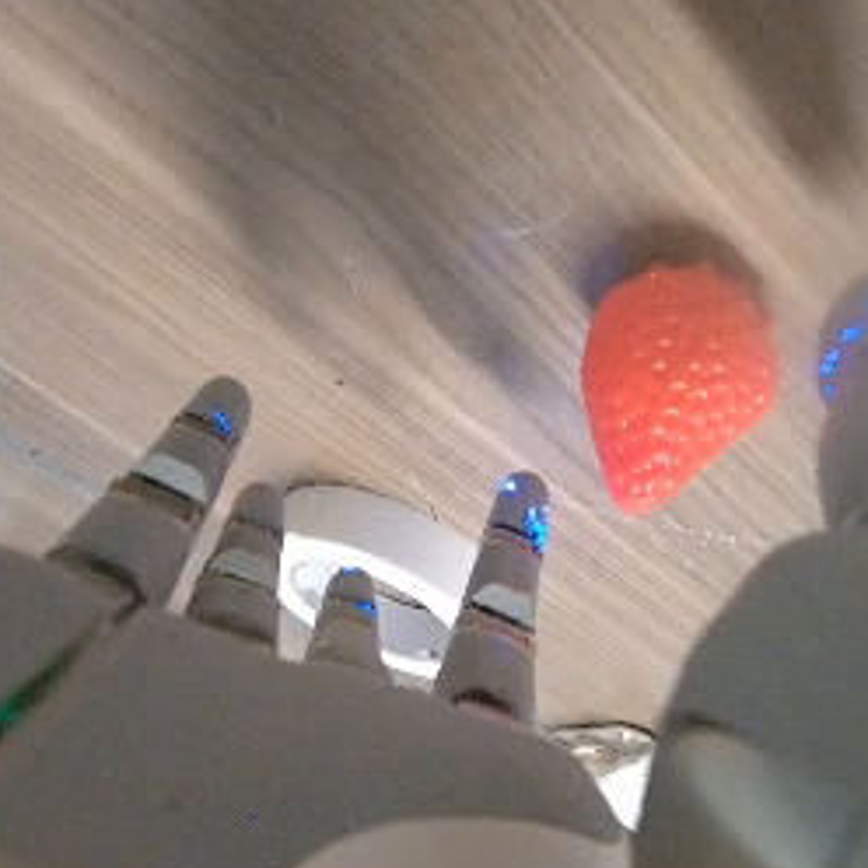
Width of the strawberry please. No need to be exact.
0.04m.
Depth to the strawberry, please. No need to be exact.
0.15m.
